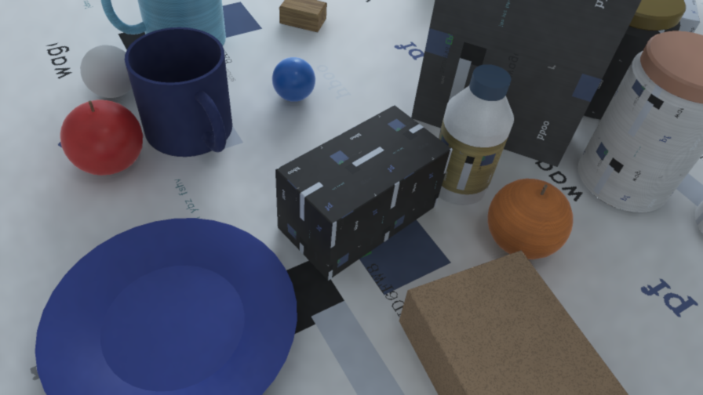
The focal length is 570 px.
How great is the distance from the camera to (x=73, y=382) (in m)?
0.38

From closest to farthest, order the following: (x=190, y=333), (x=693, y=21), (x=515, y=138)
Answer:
(x=190, y=333)
(x=515, y=138)
(x=693, y=21)

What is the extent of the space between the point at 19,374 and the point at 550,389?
35.8 cm

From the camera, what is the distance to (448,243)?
49.3cm

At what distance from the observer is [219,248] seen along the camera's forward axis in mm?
458

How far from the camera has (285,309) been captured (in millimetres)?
423

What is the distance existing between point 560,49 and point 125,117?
1.231ft

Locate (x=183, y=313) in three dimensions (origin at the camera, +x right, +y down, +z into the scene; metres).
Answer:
(-0.126, 0.087, 0.426)

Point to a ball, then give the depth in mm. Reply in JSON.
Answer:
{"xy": [293, 79], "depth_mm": 566}

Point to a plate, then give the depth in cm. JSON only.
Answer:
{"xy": [169, 315], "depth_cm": 42.5}

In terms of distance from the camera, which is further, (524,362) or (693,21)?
(693,21)

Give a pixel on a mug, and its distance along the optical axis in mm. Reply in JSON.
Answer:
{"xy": [183, 102], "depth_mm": 488}

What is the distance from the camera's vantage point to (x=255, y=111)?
0.59 m

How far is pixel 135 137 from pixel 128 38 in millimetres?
217

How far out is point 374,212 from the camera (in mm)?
438

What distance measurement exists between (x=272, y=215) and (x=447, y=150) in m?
0.16

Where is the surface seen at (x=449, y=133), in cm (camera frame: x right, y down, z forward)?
(8.2, -5.4, 47.5)

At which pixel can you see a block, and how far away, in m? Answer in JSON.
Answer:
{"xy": [303, 14], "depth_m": 0.672}

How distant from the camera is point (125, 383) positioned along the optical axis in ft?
1.27

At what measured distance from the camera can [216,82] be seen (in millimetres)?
499

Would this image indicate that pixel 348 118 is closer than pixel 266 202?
No
